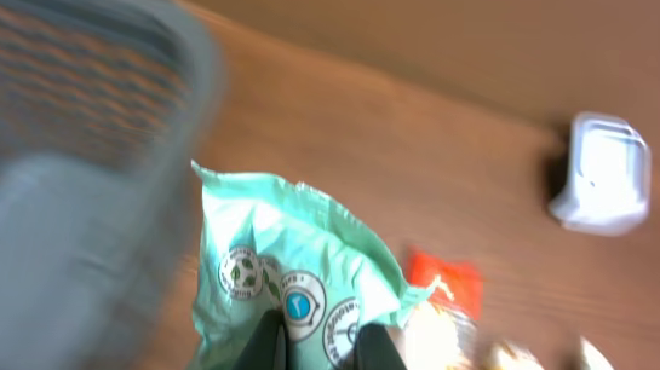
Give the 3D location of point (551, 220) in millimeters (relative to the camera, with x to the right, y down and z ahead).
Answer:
(312, 51, 568)

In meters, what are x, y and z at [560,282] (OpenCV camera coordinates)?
(0.301, 0.128, 0.526)

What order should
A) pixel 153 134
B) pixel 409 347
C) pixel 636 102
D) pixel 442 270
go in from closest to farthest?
pixel 153 134 → pixel 409 347 → pixel 442 270 → pixel 636 102

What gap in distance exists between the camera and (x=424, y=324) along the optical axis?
0.434 meters

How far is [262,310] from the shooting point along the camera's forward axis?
0.093 m

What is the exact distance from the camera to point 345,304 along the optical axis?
0.268 feet

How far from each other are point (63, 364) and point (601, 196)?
25.44 inches

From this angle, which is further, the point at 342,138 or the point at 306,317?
the point at 342,138

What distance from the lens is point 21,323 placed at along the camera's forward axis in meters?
0.368

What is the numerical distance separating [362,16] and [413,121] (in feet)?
0.563

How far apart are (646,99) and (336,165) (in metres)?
0.439

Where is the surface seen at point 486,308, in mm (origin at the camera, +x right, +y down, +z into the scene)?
(192, 153, 491)

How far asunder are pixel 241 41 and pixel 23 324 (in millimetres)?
477

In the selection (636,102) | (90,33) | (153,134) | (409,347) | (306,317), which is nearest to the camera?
(306,317)

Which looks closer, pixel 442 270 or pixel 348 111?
pixel 442 270

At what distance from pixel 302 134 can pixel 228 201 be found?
468 millimetres

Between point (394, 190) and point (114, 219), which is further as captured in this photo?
point (394, 190)

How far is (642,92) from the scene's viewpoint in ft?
1.824

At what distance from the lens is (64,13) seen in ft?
0.881

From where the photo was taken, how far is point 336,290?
0.083m

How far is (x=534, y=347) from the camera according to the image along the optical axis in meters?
0.480

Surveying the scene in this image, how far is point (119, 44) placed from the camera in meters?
0.276

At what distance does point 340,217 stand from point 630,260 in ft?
2.060
